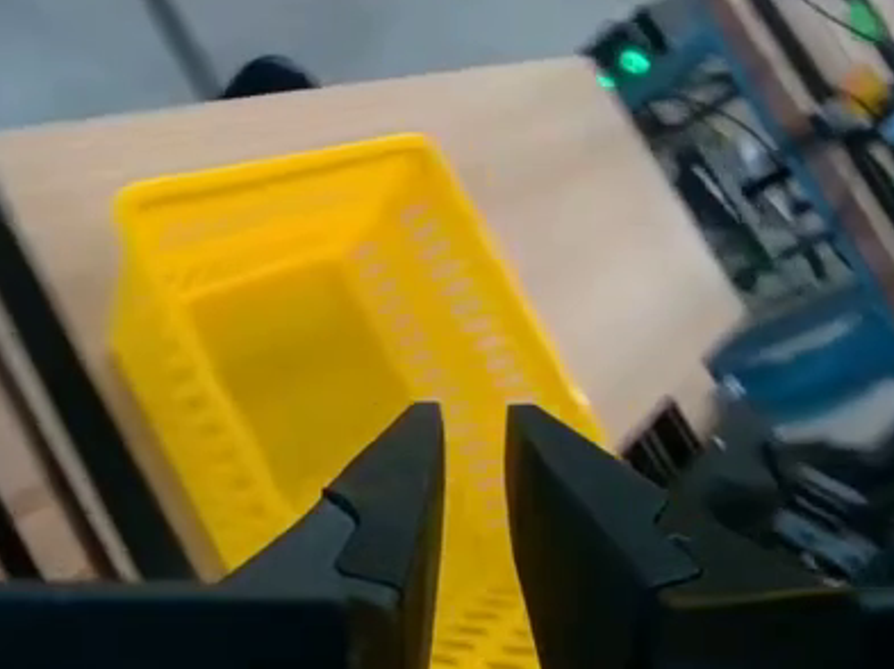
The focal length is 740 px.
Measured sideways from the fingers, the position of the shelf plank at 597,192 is 95 mm right.
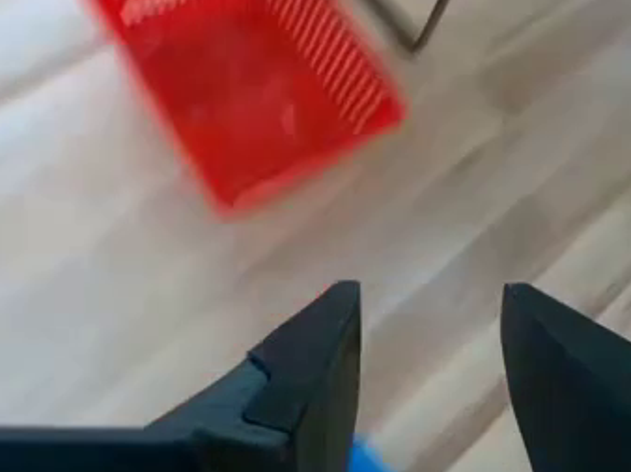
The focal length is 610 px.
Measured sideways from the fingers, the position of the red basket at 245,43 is 98 mm left.
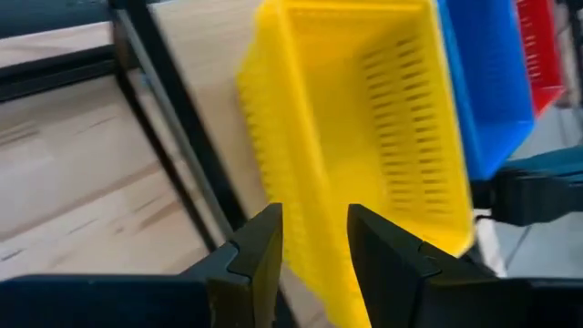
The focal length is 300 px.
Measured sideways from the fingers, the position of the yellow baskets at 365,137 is 45 mm right.
